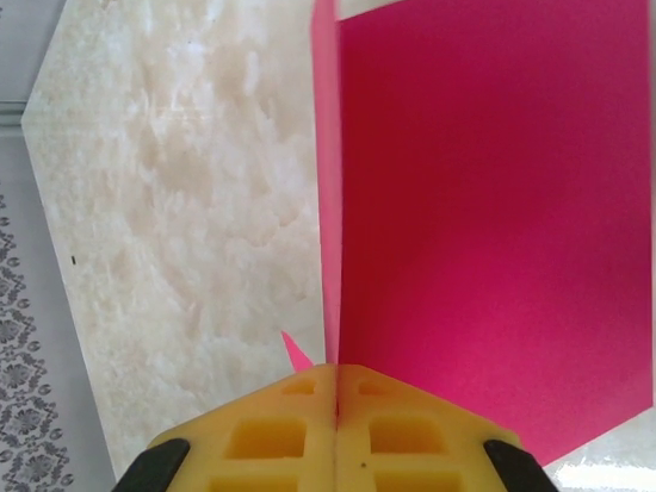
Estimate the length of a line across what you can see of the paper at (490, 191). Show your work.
Actual span ≈ 15.1 cm
Edge pixels: (318, 192), (650, 191)
Apparent span = √((650 − 318)² + (192 − 191)²) = 332 px
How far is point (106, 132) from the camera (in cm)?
43.6
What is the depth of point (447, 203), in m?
0.177
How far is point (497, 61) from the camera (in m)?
0.168
